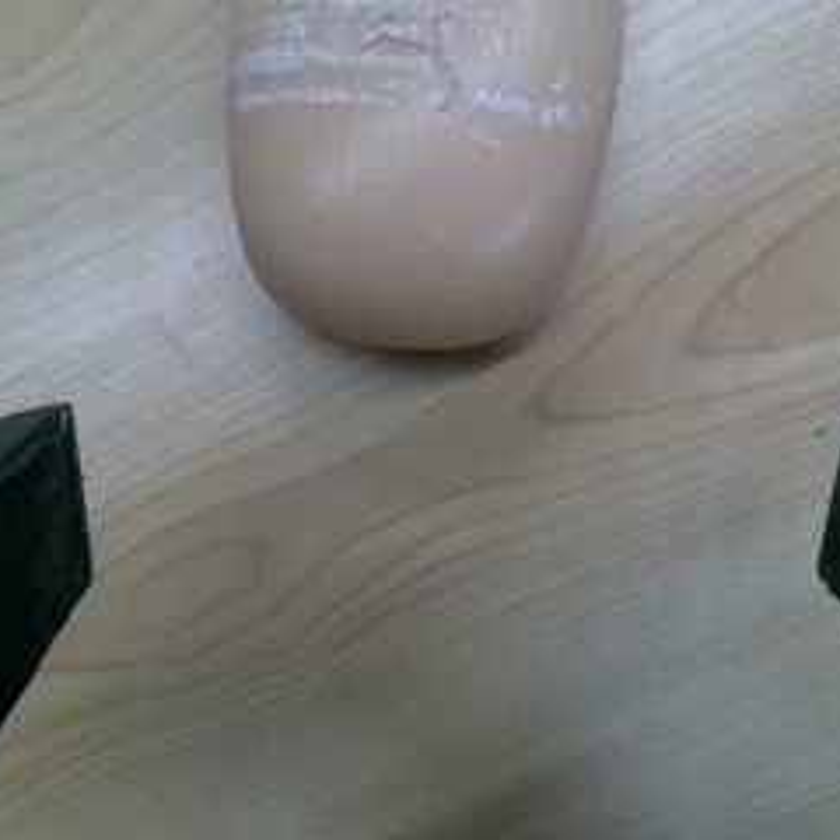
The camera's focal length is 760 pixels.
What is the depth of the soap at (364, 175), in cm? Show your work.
Actual size ~ 5.3 cm
Endpoints: (232, 175), (600, 175)
Apparent size = 600 - 232 = 368 px
Distance from the camera = focal length * actual size / apparent size = 760 * 5.3 / 368 = 10.9 cm
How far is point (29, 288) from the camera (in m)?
0.133
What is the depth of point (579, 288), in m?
0.130
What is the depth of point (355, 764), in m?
0.134
